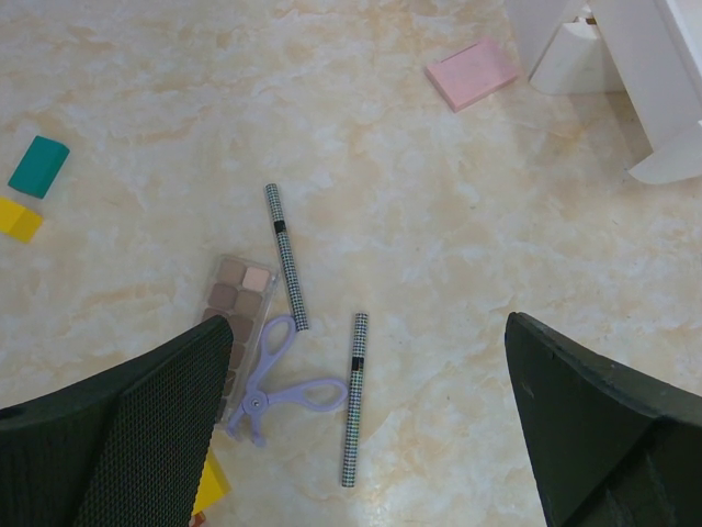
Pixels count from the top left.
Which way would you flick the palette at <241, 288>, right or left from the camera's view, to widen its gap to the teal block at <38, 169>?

right

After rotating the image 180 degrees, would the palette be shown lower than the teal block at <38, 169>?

no

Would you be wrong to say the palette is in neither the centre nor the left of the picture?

yes

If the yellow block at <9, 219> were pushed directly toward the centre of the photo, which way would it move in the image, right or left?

right

